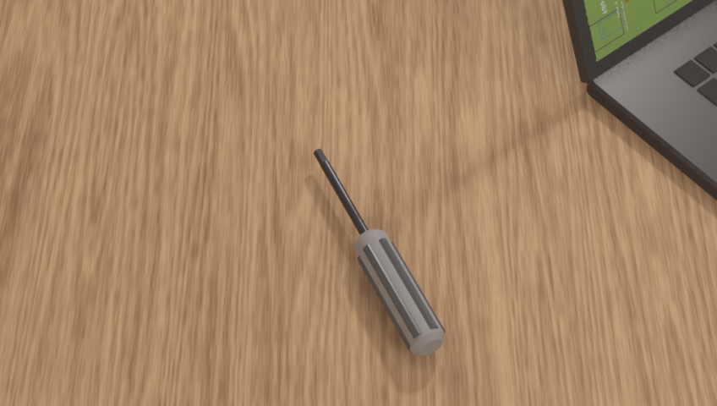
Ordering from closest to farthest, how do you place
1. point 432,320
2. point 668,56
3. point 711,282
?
point 432,320 < point 711,282 < point 668,56

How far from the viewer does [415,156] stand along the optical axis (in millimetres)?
803

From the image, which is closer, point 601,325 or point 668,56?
point 601,325

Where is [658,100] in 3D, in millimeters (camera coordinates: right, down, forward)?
(182, -62, 826)

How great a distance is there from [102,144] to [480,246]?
8.95 inches

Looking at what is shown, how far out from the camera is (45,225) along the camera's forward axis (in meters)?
0.755

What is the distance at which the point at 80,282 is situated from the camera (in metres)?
0.734

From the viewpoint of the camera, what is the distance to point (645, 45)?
2.801 ft

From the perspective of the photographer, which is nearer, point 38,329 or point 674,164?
point 38,329

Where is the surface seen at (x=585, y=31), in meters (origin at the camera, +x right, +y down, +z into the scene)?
(0.137, -0.103, 0.819)

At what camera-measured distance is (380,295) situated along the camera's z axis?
2.386 ft

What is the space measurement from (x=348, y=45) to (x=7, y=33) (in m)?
0.212

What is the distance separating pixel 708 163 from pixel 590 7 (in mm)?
117

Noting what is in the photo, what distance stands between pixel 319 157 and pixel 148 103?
0.114 meters

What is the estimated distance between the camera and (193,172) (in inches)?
30.90

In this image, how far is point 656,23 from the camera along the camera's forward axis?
0.854m

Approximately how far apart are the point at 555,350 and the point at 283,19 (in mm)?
284

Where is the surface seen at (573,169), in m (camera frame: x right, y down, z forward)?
(0.127, -0.020, 0.804)

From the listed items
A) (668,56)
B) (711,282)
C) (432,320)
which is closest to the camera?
(432,320)

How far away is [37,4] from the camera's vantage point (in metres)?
0.859

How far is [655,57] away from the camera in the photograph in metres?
0.848

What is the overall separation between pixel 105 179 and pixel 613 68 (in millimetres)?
316
